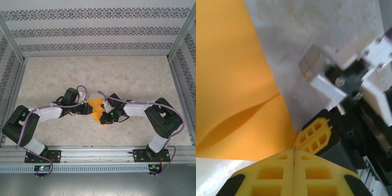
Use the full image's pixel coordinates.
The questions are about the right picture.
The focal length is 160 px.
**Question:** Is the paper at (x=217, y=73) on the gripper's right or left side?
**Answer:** For alignment with the paper at (x=217, y=73), the direction of travel is left.

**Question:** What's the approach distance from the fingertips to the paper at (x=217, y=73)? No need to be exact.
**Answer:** To be level with the paper at (x=217, y=73), the gripper must still advance 0.06 m.

